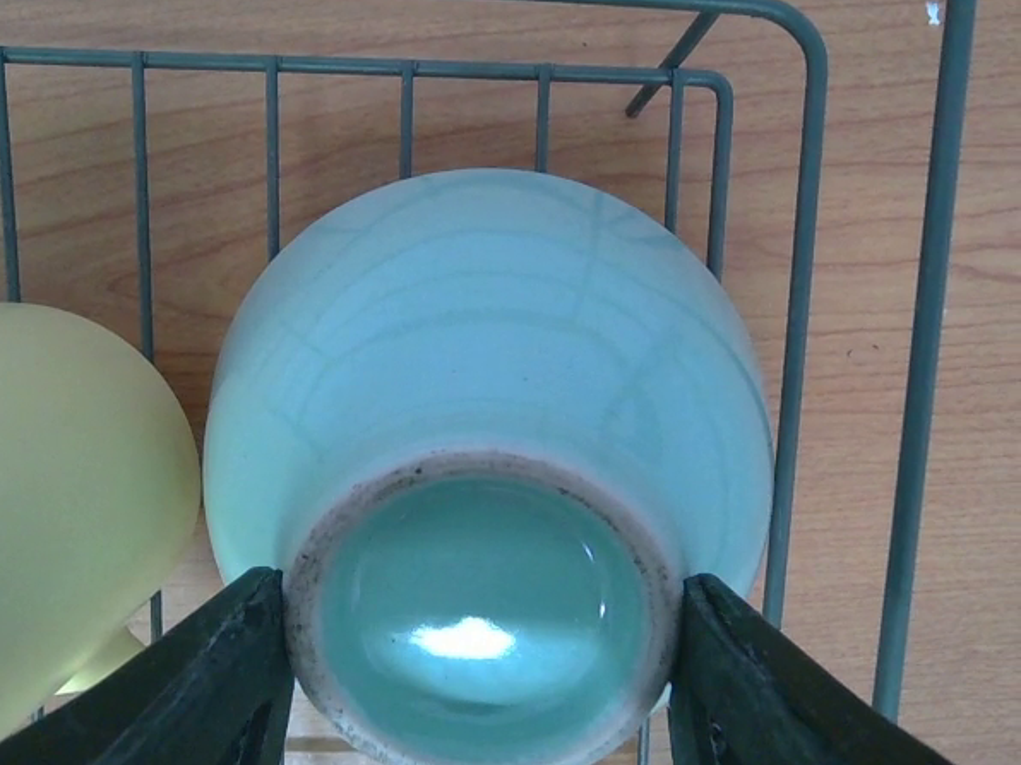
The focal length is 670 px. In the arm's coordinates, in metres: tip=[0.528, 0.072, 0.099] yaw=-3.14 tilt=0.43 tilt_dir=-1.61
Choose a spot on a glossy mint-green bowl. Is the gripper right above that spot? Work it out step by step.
Glossy mint-green bowl: pixel (490, 426)
Going straight down, the gripper lands at: (482, 596)
Gap right in the image ≈ 0.001 m
Gap up in the image ≈ 0.026 m
Image right, in the arm's axes = (cos(yaw), sin(yaw)) = (cos(-3.14), sin(-3.14)) = (-1.000, -0.002)
Image up, in the arm's axes = (-sin(yaw), cos(yaw)) = (0.002, -1.000)
Move = gap right × image right + gap up × image up = 0.001 × (-1.000, -0.002) + 0.026 × (0.002, -1.000) = (-0.001, -0.026) m
Goal = tip + move = (0.528, 0.072) + (-0.001, -0.026) = (0.527, 0.046) m
Distance to move = √((-0.001)² + (-0.026)²) = 0.026 m
Lined up (within 0.02 m)? 0.026 ≥ 0.02, so no
